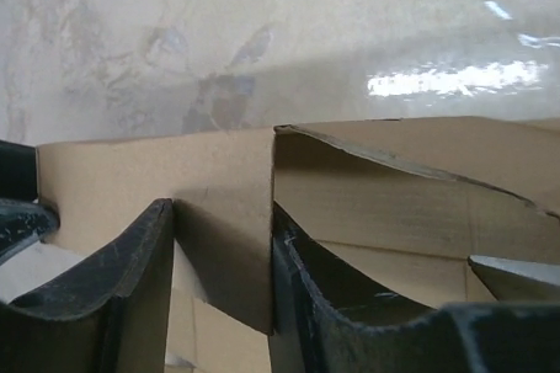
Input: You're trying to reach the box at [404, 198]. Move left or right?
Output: right
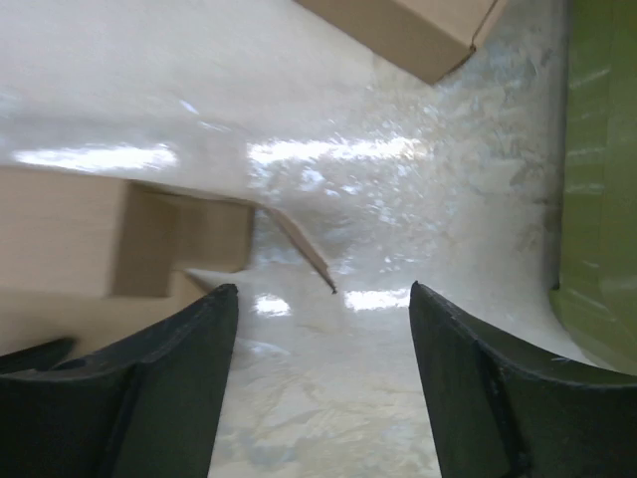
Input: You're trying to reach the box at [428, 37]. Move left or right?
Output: right
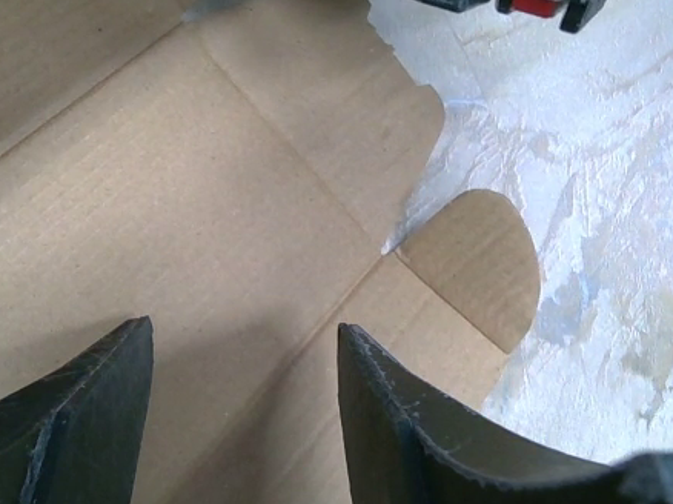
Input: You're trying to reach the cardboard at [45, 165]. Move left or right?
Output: left
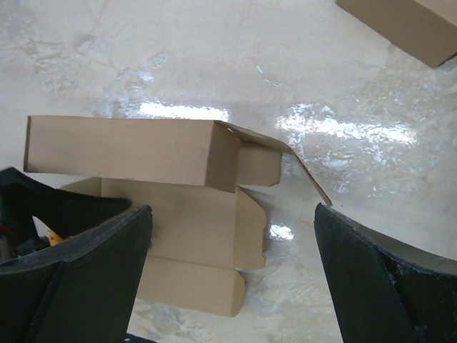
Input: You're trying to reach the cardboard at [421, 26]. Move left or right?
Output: right
